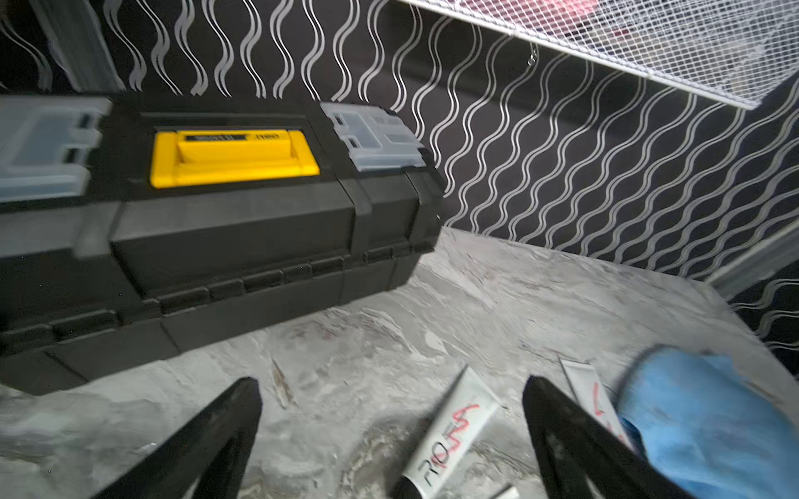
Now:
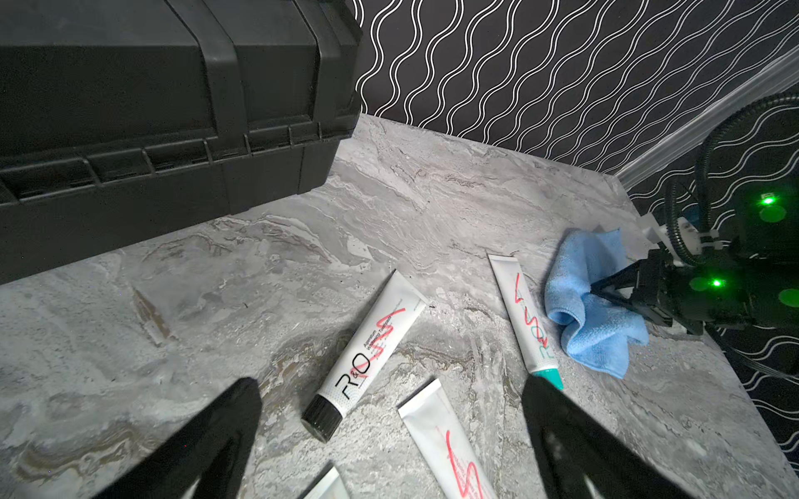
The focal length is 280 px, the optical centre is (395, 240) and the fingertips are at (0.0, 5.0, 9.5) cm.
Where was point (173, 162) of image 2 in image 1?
[321, 271]
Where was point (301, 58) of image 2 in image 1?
[406, 204]
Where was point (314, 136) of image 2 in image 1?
[408, 251]
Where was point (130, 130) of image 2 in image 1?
[304, 252]
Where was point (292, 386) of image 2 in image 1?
[379, 465]
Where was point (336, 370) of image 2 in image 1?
[417, 455]
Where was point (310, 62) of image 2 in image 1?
[411, 206]
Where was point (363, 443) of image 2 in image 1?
out of view
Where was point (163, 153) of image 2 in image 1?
[318, 266]
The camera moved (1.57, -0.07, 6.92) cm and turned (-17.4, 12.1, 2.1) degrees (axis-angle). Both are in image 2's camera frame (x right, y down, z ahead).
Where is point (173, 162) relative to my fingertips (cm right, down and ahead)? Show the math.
In image 1: (321, 271)
Lens distortion: small
Without the rotation = (321, 271) rotated by (17.4, -12.1, -2.1) degrees = (251, 188)
Disparity in x = 251 - 173 = 78 px
Pixels from centre = 251 - 395 = -144 px
Depth = (focal length * move right - pixels from centre * move ahead) / disparity = (280 * 1.57 - (-144) * 6.92) / 78 = (439.6 - (-996.48)) / 78 = 1436.08 / 78 = 18.4 cm
Right of the camera: about -14.7 cm
Down from the camera: about -4.9 cm
Offset = (right, down, depth) - fingertips = (-14.7, -4.9, 18.4) - (0.0, 5.0, 9.5) = (-14.7, -9.9, 8.9) cm
If I closed now, would that point be between the fingertips? no
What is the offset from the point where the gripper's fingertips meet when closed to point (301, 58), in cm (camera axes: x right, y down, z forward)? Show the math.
In image 1: (406, 204)
Lens distortion: small, but non-square pixels can throw off triangulation
Estimated depth: about 18.1 cm
Right of the camera: about -6.1 cm
Down from the camera: about -11.1 cm
Offset = (right, down, depth) - fingertips = (-6.1, -11.1, 18.1) - (0.0, 5.0, 9.5) = (-6.1, -16.1, 8.6) cm
If I closed now, would that point be between the fingertips? no
